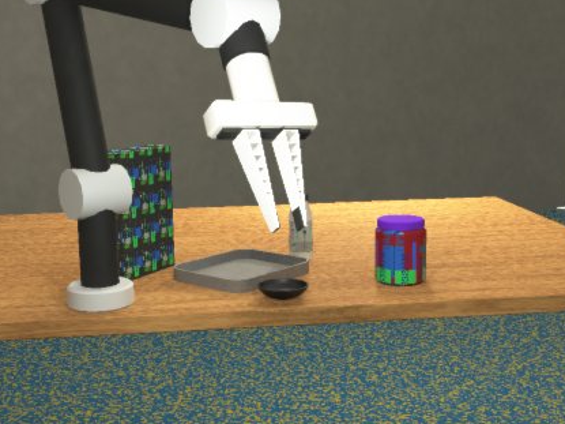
### Could you tell me how far apart the tray seen at column 240, row 269 and the spot at column 81, row 259 really are? Measure in m. No need to be exact. Digits only.
0.3

### Find the distance between the bowl seen at column 283, row 288 and the camera. Measure in m. No need to be exact. Digits only.
1.5

### Depth to the tray seen at column 240, row 269, please. Measure in m. No need to be exact. Digits only.
1.6

### How far is the bottle seen at column 304, row 237 to the box seen at column 146, row 212? Measure in m. No need to be exact. Digits only.
0.3

